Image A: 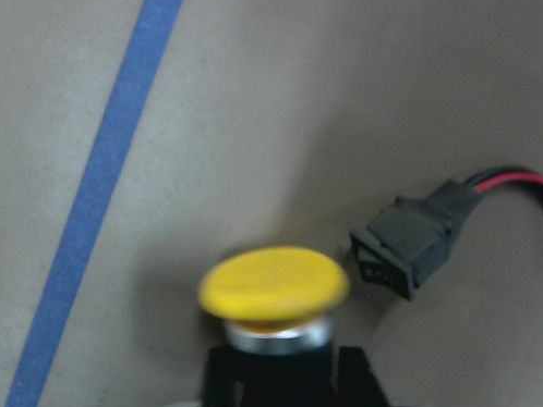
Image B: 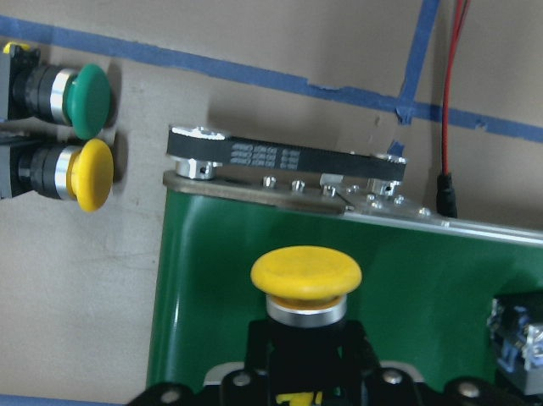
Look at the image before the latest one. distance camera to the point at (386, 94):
15.0 centimeters
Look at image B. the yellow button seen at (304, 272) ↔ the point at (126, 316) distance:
16.6 centimeters
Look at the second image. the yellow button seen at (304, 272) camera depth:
13.9 centimeters
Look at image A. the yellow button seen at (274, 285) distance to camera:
14.2 centimeters
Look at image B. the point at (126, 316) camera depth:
25.6 centimeters
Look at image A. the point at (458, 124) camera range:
15.4 centimeters
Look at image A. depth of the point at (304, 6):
14.2 centimeters
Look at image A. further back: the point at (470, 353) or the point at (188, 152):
The point at (470, 353)
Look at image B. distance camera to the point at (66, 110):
19.4 centimeters
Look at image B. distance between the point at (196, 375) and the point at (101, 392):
12.2 centimeters
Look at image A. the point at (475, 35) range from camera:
14.8 centimeters
